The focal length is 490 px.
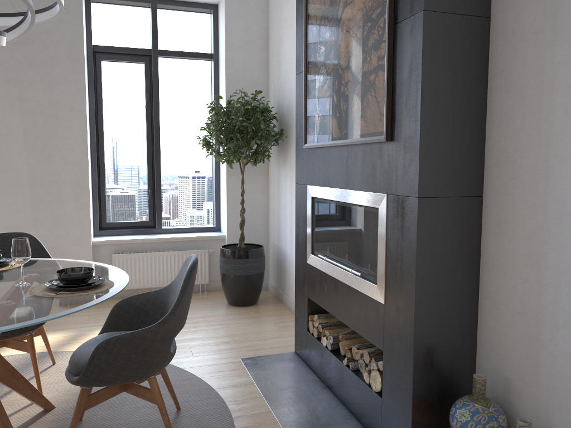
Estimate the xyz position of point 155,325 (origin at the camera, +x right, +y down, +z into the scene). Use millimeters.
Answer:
(-547, 469, 2076)

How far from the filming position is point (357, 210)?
254cm

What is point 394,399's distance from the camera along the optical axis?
2228 mm

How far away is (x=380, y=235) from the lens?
230 centimetres

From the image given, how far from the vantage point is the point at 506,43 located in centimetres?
195

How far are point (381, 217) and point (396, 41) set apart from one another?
30.4 inches

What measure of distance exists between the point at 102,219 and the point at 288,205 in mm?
1975

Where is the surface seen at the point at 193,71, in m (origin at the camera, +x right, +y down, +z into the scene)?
(-0.99, -1.52, 5.28)

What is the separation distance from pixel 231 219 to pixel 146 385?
2.35 meters

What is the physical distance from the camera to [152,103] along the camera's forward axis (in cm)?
517

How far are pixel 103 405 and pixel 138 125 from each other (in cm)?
319

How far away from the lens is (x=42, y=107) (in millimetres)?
4452

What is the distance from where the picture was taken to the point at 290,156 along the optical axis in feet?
14.7

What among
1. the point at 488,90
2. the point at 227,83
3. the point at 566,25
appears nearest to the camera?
the point at 566,25

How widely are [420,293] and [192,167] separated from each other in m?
3.77

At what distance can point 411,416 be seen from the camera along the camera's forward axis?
210 cm

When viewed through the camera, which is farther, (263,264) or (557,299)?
(263,264)

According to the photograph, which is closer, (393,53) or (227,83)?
(393,53)

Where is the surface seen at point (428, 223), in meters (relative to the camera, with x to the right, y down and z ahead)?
(0.59, 0.04, 2.03)

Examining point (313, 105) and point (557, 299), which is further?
point (313, 105)

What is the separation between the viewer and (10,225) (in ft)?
14.6

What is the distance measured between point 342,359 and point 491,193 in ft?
4.26

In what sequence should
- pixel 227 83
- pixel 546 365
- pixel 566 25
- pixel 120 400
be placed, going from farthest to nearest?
pixel 227 83, pixel 120 400, pixel 546 365, pixel 566 25
